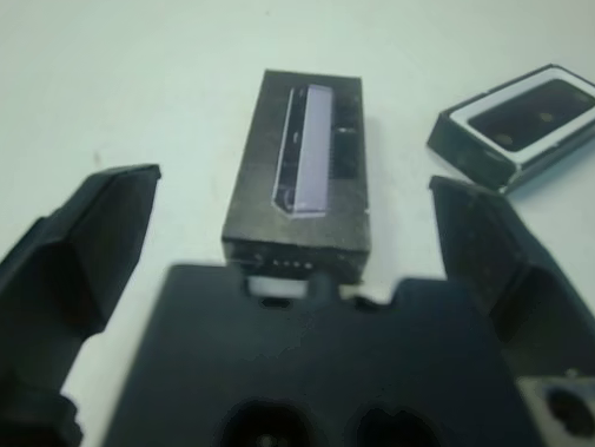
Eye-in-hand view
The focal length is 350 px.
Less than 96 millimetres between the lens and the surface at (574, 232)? nope
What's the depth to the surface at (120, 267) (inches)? ~3.6 inches
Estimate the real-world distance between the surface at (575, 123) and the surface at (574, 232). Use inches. ~2.4 inches
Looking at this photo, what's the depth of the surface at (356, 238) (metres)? ~0.121 metres
